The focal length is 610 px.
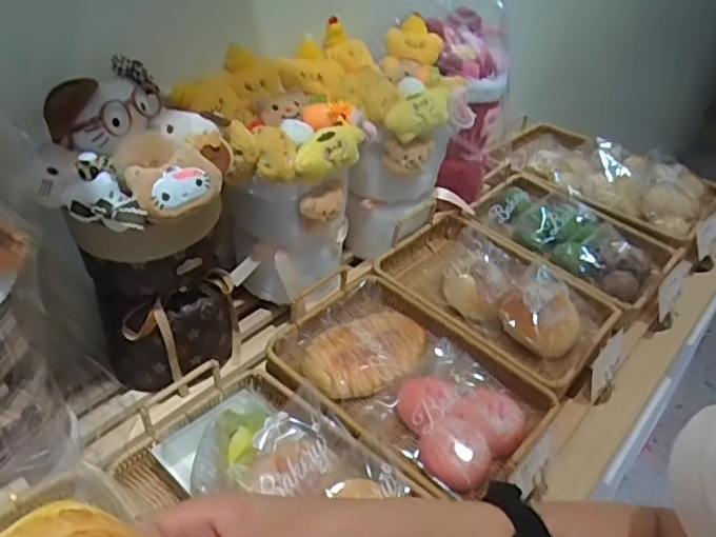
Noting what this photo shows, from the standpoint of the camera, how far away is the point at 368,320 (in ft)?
2.463

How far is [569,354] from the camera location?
2.547 ft

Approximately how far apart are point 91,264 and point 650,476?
5.211 ft

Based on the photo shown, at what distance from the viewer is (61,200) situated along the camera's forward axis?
56.0 cm

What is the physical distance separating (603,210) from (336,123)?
530mm

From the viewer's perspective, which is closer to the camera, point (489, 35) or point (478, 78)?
point (478, 78)

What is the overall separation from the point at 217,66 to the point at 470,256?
41.1 cm

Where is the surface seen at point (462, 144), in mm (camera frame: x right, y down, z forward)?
(173, -204, 1012)

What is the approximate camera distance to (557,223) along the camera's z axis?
95.7 centimetres

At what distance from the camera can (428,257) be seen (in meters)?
0.935

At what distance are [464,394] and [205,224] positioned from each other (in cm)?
33.6

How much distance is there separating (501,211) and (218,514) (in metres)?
0.797

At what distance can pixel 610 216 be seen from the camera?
1.009m

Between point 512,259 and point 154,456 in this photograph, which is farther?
point 512,259

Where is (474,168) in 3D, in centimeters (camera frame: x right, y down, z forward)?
(20.1, -17.2, 106.0)

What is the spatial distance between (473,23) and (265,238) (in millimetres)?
586

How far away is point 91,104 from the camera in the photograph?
580mm

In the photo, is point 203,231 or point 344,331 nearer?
point 203,231

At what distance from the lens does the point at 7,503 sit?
530mm

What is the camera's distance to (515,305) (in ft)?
2.513

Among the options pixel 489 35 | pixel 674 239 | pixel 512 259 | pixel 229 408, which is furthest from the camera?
pixel 489 35

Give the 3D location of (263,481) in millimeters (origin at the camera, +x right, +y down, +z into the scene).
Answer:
(-82, 185, 533)

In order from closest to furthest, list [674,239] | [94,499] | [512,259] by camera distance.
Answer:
[94,499] → [512,259] → [674,239]
